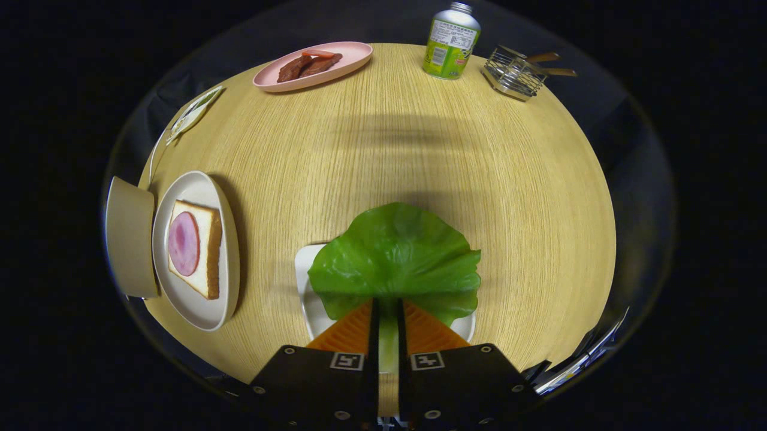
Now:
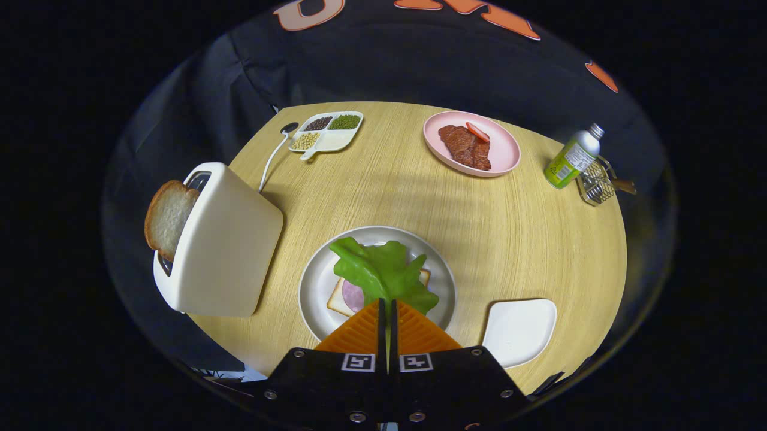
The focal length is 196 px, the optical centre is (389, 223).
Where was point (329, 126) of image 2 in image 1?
[195, 107]
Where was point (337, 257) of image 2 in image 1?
[169, 221]
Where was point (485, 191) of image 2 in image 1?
[311, 99]
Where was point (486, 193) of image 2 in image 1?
[313, 99]
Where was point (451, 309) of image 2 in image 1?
[234, 259]
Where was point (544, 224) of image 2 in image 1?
[413, 114]
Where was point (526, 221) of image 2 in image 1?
[373, 114]
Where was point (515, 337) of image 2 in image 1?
hidden
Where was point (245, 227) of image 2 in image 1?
out of view
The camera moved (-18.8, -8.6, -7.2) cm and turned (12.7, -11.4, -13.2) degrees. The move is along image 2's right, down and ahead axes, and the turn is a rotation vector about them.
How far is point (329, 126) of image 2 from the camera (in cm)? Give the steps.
Same point in image 1: (195, 107)
Lens distortion: too large to triangulate
Estimated depth ≈ 40.5 cm
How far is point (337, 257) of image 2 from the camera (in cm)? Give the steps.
Same point in image 1: (169, 221)
Lens distortion: too large to triangulate
Estimated depth ≈ 25.7 cm
